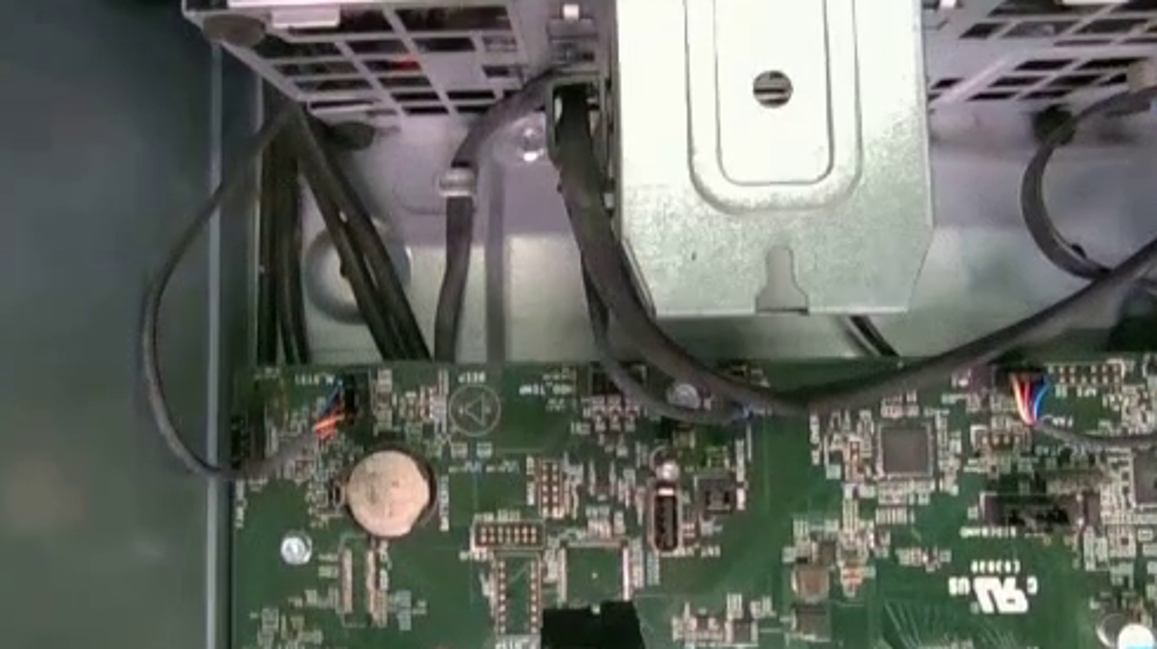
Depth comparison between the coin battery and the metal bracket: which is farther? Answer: the coin battery
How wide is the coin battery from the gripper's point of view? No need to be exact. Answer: approximately 20 mm
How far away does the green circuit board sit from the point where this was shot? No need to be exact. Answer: approximately 221 mm
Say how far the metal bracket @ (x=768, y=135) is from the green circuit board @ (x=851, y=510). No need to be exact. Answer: approximately 114 mm
